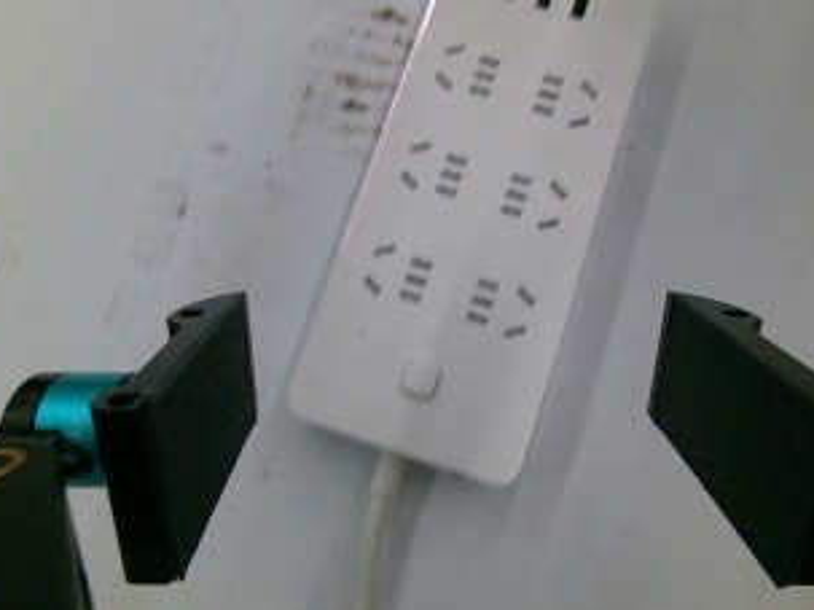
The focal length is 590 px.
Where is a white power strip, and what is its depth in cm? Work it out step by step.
Position in the image: (420, 380)
Edge pixels: (365, 176), (588, 247)
Size in pixels = √((588 − 365)² + (247 − 176)²) = 234 px
Real size ≈ 8.5 cm
Distance from the camera = focal length × real size ÷ size in pixels = 590 × 8.5 ÷ 234 = 21.4 cm
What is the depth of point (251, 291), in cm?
24.0
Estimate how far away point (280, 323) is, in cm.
23.8
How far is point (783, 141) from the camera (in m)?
0.246
